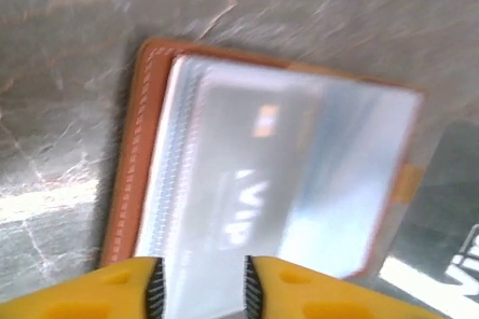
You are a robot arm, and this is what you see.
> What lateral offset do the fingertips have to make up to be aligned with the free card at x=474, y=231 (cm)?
Right: 8.1 centimeters
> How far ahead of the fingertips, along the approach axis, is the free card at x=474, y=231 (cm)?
3.1 centimeters
